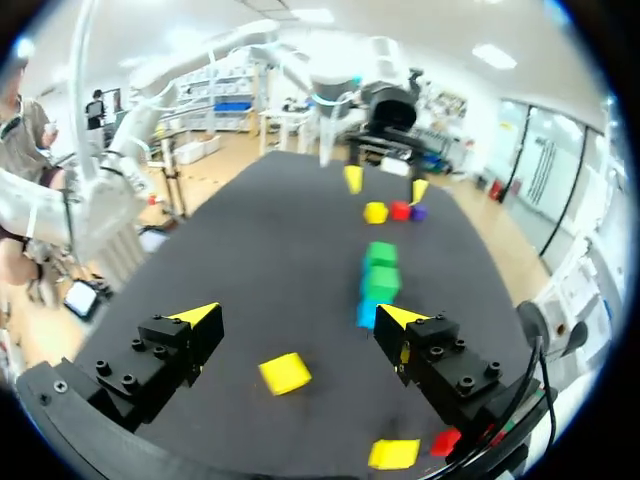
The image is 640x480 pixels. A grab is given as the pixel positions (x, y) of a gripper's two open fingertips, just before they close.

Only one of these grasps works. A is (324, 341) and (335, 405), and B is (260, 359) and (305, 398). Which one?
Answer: B

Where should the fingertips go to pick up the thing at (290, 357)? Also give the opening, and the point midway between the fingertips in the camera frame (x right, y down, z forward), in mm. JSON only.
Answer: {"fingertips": [[256, 386], [313, 365]], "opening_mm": 60, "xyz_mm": [-20, 140, 170]}

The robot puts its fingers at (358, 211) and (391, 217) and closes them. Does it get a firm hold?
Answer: Yes

